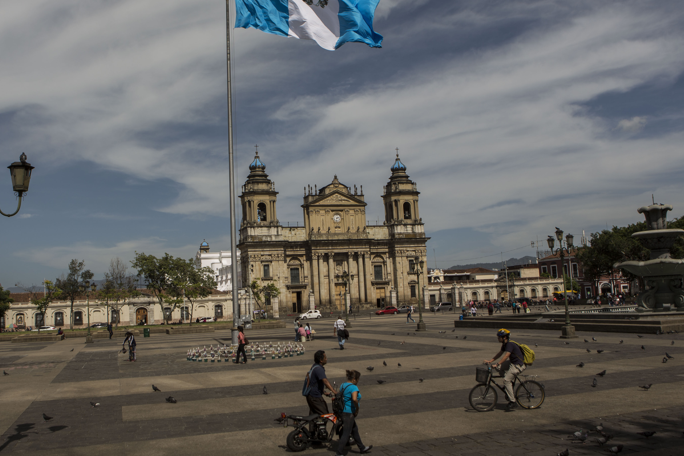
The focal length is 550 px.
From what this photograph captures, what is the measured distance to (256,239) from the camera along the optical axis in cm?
7742

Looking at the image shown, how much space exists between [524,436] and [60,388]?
12575 millimetres

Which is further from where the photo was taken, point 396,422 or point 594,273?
point 594,273

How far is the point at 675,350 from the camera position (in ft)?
60.0

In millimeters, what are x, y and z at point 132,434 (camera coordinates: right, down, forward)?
(-3722, 3658, 9663)

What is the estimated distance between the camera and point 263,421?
34.2 ft

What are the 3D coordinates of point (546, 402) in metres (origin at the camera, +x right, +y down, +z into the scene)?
(3.98, 3.43, 11.32)

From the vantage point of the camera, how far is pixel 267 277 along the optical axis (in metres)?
77.7

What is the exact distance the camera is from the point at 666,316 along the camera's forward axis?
84.7ft

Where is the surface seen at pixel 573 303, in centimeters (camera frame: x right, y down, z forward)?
(2367, 769, 5924)

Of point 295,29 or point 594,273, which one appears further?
point 594,273

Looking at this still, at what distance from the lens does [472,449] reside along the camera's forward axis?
835 centimetres

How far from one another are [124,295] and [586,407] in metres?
52.5

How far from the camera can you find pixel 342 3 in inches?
676

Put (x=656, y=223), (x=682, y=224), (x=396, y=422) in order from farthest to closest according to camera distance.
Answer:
(x=682, y=224) > (x=656, y=223) > (x=396, y=422)

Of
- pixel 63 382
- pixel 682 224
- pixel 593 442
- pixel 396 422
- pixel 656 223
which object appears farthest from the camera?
pixel 682 224

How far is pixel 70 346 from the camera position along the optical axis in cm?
3373

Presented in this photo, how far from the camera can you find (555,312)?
135ft

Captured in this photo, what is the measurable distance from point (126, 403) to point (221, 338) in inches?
841

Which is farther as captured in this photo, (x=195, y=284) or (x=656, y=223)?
(x=195, y=284)

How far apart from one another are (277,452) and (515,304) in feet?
147

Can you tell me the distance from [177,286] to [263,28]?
1647 inches

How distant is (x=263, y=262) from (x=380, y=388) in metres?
65.3
